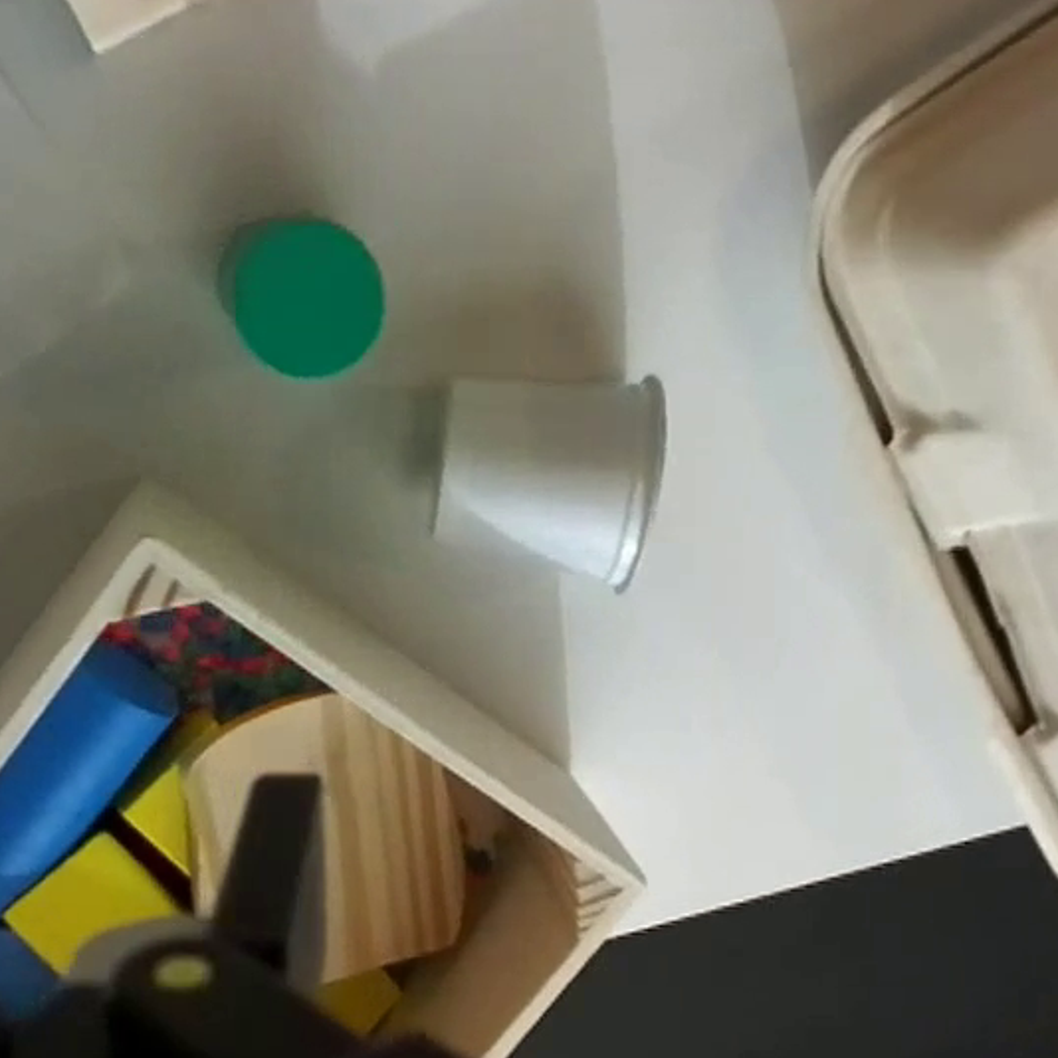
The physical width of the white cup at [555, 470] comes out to 4.7 cm.
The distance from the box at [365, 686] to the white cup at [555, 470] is 6.2 cm.
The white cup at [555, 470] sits 30.5 cm from the camera.
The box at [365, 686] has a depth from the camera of 29.0 cm.
